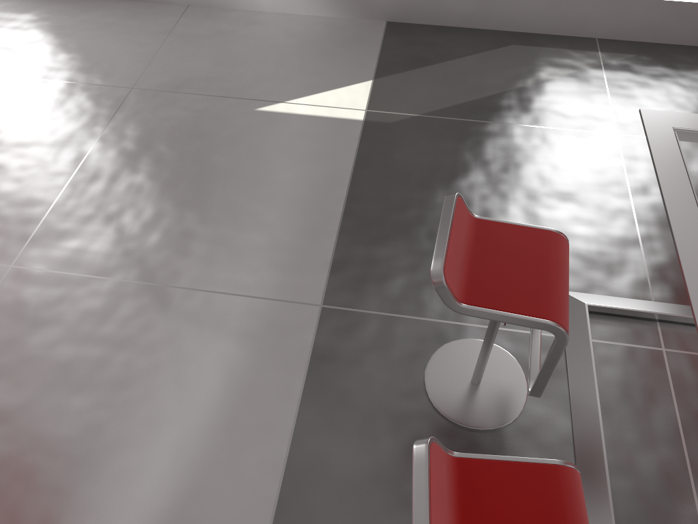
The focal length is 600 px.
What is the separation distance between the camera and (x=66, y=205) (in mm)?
3150

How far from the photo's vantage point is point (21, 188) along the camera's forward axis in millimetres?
3230

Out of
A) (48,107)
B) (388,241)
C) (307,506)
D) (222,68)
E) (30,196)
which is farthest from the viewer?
(222,68)

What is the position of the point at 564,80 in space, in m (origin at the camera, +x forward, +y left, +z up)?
(3.92, -1.39, 1.18)

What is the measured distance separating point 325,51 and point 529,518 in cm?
345

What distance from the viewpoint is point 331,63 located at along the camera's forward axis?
4.04 m

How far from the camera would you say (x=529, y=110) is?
370 cm

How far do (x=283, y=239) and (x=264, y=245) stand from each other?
10cm

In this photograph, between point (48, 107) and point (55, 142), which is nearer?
point (55, 142)

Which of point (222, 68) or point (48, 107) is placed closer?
point (48, 107)

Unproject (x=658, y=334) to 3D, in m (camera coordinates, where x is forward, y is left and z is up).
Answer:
(2.64, -1.35, -0.32)

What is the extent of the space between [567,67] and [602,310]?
6.65 ft

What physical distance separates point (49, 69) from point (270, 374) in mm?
2807

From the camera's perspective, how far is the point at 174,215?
3.10 meters

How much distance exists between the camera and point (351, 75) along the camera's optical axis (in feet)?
12.9

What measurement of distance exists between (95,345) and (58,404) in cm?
29

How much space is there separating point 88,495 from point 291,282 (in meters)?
1.19

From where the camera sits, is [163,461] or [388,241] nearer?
[163,461]

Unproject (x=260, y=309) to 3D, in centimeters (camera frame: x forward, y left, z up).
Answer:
(272, 40, -21)

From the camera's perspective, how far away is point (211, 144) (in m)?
3.48

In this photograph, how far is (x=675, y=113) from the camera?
2011 mm

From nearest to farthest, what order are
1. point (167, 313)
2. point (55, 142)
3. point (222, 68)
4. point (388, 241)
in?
point (167, 313) < point (388, 241) < point (55, 142) < point (222, 68)

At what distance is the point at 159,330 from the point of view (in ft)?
8.66
